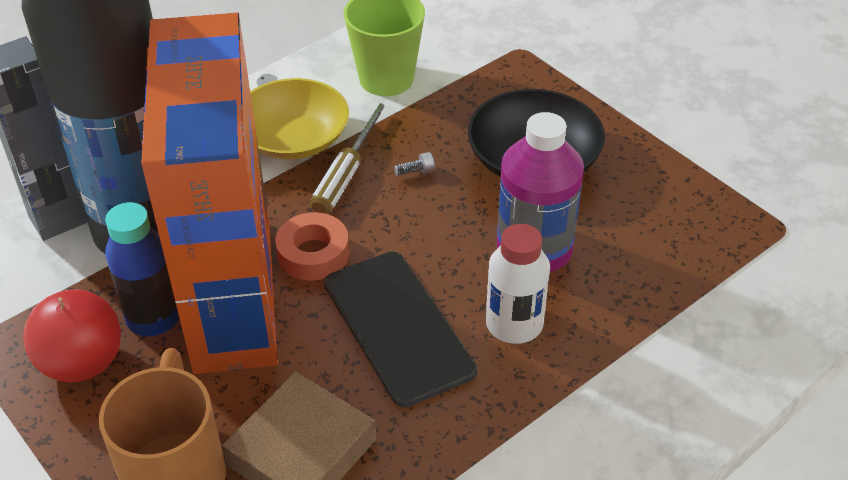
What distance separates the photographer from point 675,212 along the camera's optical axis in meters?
0.991

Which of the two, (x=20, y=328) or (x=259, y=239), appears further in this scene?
(x=20, y=328)

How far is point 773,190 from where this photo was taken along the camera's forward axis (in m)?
1.012

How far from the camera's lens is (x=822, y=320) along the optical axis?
909 millimetres

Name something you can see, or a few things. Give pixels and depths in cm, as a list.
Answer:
- screwdriver (341, 171): 99.8 cm
- bottle (542, 186): 87.4 cm

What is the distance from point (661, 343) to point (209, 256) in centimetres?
35.9

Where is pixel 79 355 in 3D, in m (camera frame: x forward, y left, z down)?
(0.827, 0.250, 0.084)

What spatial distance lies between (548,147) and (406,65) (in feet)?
0.859

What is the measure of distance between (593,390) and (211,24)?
39.1 centimetres

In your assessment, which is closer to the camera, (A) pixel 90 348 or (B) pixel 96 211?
(A) pixel 90 348

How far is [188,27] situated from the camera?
2.659 feet

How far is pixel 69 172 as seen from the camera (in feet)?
3.089

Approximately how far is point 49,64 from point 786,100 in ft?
2.233

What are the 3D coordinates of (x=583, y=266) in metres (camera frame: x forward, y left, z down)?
(0.947, -0.133, 0.022)

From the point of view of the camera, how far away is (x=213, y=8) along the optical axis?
2.809 metres

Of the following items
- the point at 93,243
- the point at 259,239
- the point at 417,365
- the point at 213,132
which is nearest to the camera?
the point at 213,132

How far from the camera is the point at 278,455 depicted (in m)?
0.790

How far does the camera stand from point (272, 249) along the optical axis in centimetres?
96.2
